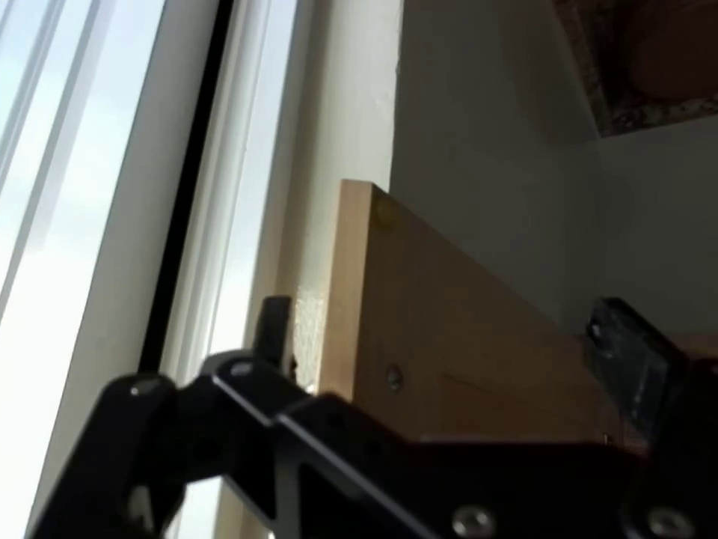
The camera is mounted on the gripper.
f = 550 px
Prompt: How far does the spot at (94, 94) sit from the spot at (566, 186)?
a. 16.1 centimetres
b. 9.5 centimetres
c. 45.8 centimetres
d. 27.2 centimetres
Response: c

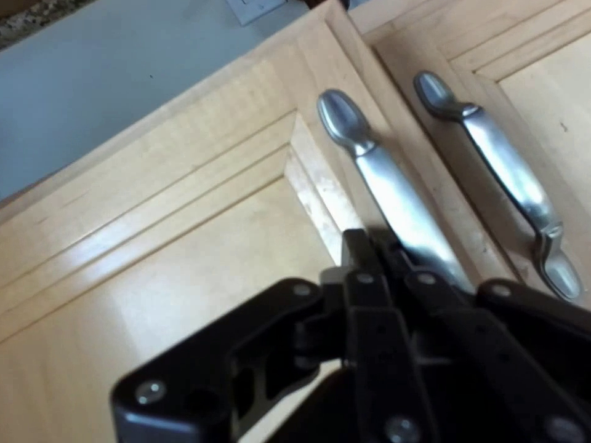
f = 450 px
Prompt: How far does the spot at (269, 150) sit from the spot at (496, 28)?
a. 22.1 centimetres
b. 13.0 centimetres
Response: b

